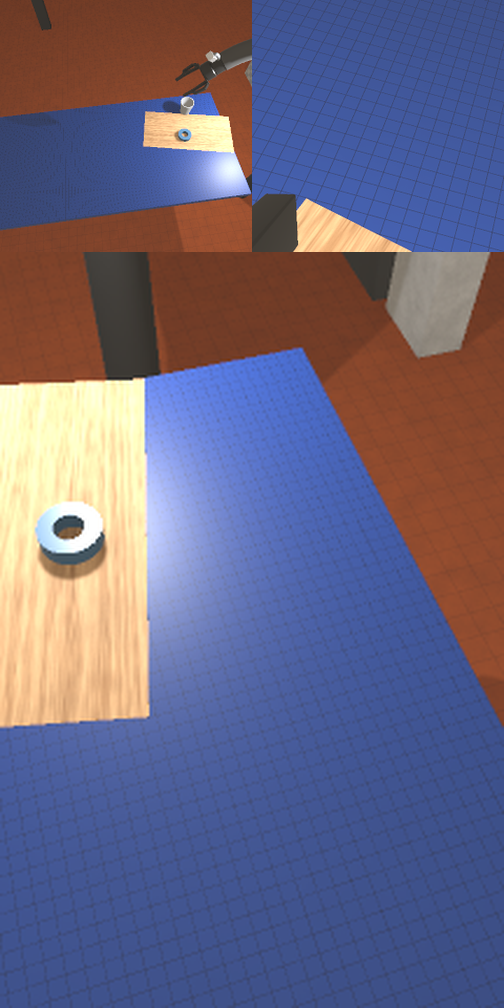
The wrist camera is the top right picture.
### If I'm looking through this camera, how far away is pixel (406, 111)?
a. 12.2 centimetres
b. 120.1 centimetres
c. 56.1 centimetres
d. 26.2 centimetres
c

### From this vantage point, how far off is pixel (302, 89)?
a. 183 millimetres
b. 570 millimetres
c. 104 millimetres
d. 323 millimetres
b

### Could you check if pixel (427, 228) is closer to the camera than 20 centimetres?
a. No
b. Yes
a

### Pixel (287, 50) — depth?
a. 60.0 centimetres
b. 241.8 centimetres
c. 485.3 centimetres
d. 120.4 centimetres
a

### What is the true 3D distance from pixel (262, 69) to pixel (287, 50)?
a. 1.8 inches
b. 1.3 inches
b

